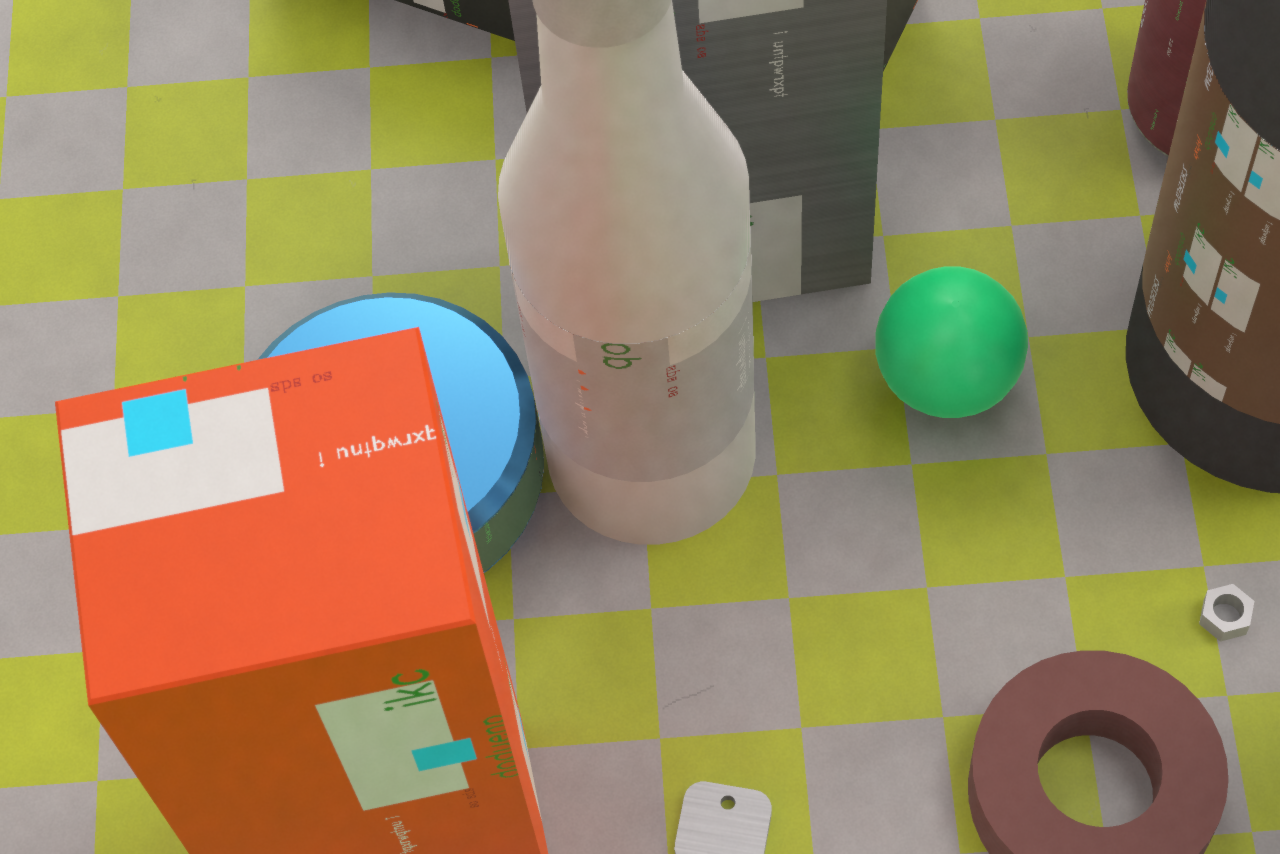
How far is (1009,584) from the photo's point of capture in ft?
2.273

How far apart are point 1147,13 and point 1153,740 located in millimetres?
212

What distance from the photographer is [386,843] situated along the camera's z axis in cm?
55.4

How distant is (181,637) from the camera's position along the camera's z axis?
0.462 meters

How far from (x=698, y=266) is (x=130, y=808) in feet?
0.743

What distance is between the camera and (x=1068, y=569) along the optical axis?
2.277ft

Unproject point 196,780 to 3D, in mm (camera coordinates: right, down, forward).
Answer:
(-89, 71, 500)

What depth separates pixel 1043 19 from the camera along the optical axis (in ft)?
2.562

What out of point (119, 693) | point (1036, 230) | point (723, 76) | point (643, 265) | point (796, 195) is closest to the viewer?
point (119, 693)

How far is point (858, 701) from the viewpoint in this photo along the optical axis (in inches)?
26.74

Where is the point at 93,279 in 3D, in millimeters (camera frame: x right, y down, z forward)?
(-165, -45, 755)

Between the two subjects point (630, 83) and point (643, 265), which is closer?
point (630, 83)

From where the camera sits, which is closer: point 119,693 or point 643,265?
point 119,693

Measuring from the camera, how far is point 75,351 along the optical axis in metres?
0.743

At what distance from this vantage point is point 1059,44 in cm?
77.6

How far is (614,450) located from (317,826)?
0.155 metres

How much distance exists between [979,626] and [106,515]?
0.955ft
